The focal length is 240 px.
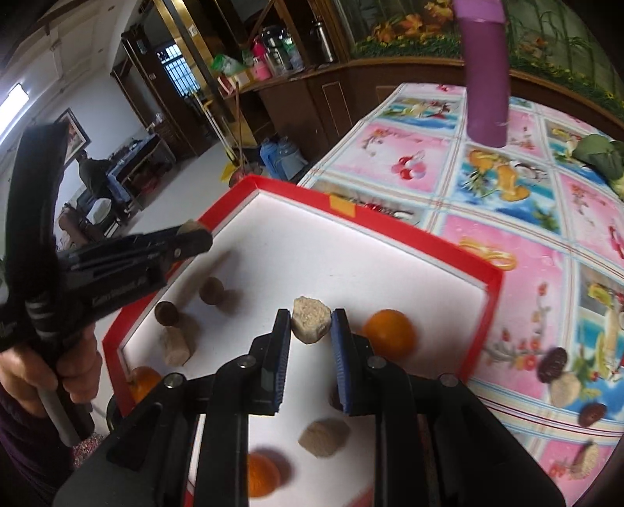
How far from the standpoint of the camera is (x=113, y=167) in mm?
2284

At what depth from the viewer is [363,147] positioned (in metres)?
0.281

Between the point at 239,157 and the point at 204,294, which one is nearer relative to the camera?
the point at 204,294

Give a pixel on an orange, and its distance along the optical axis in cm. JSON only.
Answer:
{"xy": [389, 334], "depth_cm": 11.8}

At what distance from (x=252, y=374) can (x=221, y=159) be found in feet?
9.854

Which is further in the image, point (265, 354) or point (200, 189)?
point (200, 189)

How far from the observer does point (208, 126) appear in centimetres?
320.0

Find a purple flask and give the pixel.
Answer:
[486, 74]

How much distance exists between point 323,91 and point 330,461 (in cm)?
143.6

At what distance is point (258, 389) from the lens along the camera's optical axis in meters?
0.068

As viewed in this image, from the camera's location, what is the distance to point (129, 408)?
0.132 m

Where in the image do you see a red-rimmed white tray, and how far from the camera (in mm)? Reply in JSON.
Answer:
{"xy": [449, 256], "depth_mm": 143}

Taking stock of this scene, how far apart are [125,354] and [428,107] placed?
568mm

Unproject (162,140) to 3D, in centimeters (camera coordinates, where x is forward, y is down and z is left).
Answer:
(273.6, -170.3, 215.2)

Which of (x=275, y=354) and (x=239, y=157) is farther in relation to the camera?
(x=239, y=157)

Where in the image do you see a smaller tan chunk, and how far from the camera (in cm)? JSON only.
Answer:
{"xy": [311, 326], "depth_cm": 11.6}

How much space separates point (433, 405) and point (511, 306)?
12.2 centimetres

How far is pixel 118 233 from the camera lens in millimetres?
2614

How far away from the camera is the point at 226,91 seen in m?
1.427

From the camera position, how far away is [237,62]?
4.123 ft

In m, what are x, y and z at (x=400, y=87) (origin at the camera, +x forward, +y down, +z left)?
(0.391, -0.363, -0.196)
